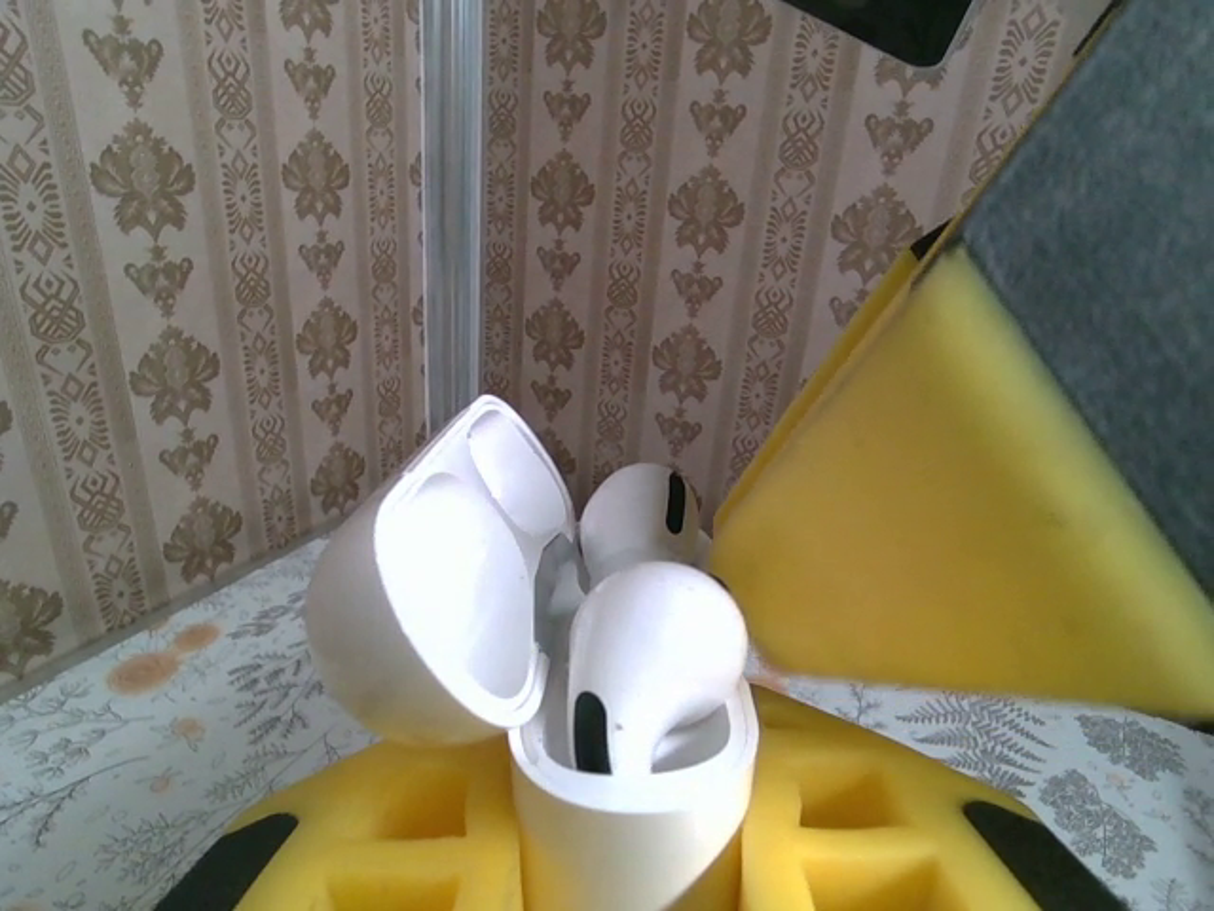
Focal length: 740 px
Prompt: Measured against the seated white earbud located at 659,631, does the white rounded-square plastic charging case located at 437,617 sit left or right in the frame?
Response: Left.

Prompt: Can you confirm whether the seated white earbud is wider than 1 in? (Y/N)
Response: N.

